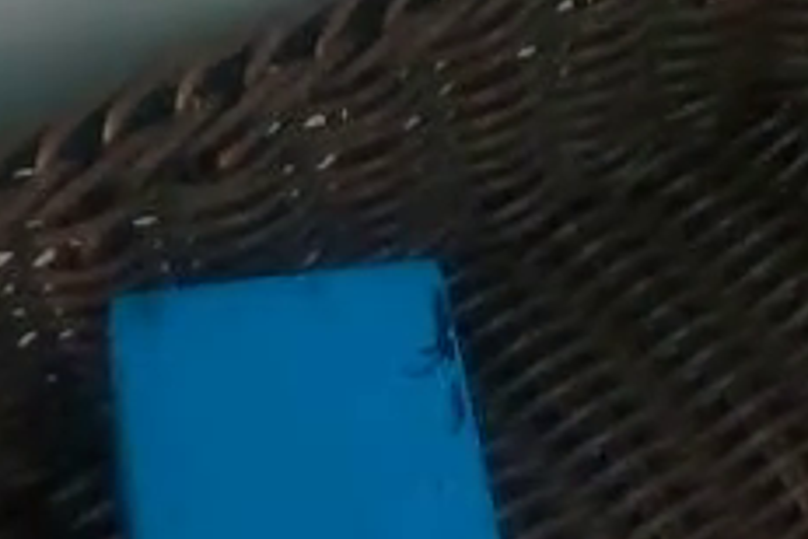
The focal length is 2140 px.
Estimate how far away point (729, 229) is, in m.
0.388
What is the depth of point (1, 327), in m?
0.323
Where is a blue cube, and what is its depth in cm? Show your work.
Position in the image: (299, 449)
Opposite edges: (128, 516), (484, 465)
Apparent span = √((484 − 128)² + (516 − 465)²) = 360 px
Real span ≈ 5.0 cm
Depth = focal length × real span ÷ apparent span = 2140 × 5.0 ÷ 360 = 29.7 cm
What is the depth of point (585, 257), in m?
0.381
